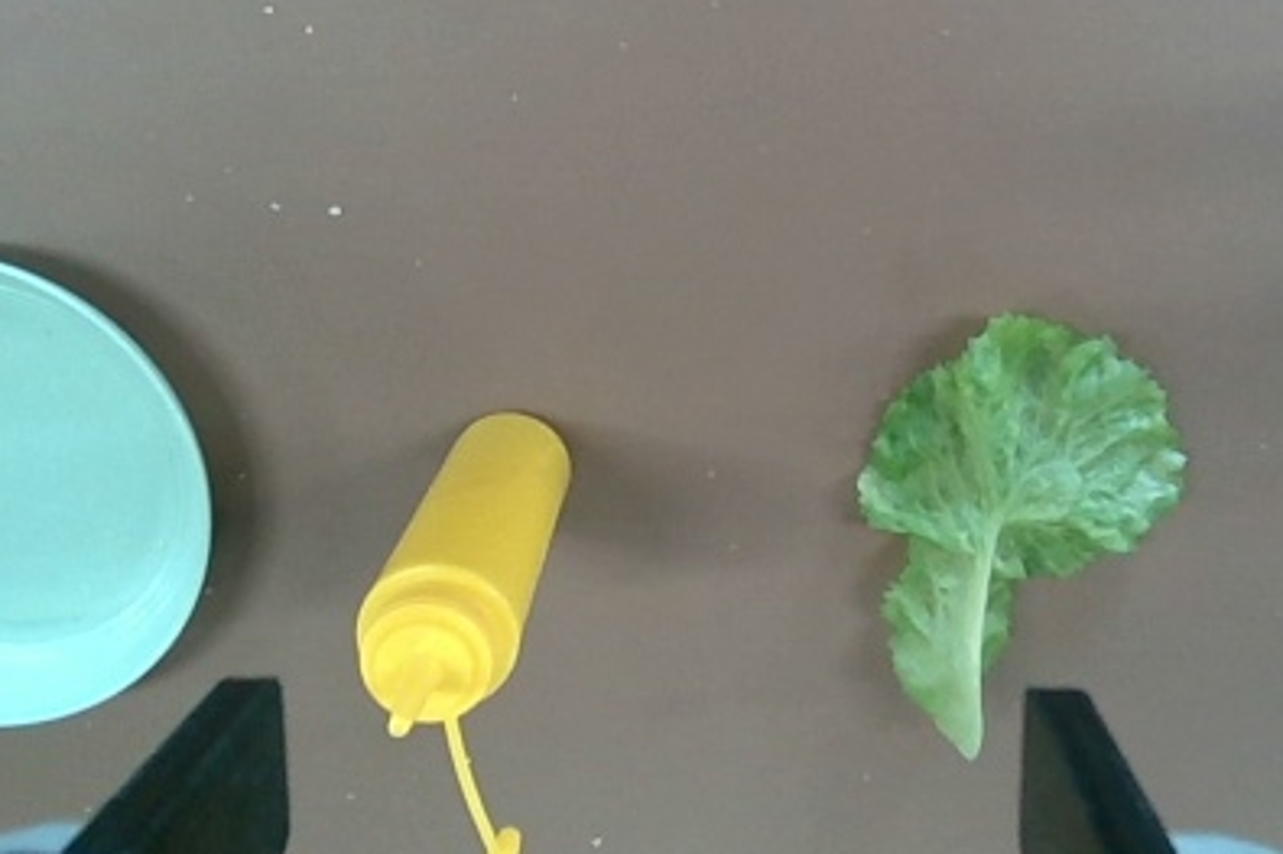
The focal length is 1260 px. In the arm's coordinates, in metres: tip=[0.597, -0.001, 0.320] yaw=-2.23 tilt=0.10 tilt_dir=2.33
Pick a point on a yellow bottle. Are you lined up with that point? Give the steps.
Yellow bottle: at (440, 618)
Spot straight below the gripper: (724, 238)
Gap right in the picture ≈ -0.078 m
Gap up in the picture ≈ -0.079 m
Picture right, in the arm's axes = (cos(yaw), sin(yaw)) = (cos(-2.23), sin(-2.23)) = (-0.612, -0.790)
Picture up, in the arm's axes = (-sin(yaw), cos(yaw)) = (0.790, -0.612)
Move = gap right × picture right + gap up × picture up = -0.078 × (-0.612, -0.790) + (-0.079) × (0.790, -0.612) = (-0.015, 0.110) m
Goal = tip + move = (0.597, -0.001) + (-0.015, 0.110) = (0.582, 0.109) m
Length of the move = √((-0.015)² + 0.110²) = 0.111 m
Lined up (within 0.02 m)? 0.111 ≥ 0.02, so no
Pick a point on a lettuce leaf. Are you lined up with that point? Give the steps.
Lettuce leaf: at (1024, 462)
Spot straight below the gripper: (724, 238)
Gap right in the picture ≈ 0.113 m
Gap up in the picture ≈ -0.086 m
Picture right, in the arm's axes = (cos(yaw), sin(yaw)) = (cos(-2.23), sin(-2.23)) = (-0.612, -0.790)
Picture up, in the arm's axes = (-sin(yaw), cos(yaw)) = (0.790, -0.612)
Move = gap right × picture right + gap up × picture up = 0.113 × (-0.612, -0.790) + (-0.086) × (0.790, -0.612) = (-0.137, -0.037) m
Goal = tip + move = (0.597, -0.001) + (-0.137, -0.037) = (0.460, -0.038) m
Length of the move = √((-0.137)² + (-0.037)²) = 0.142 m
Lined up (within 0.02 m)? 0.142 ≥ 0.02, so no
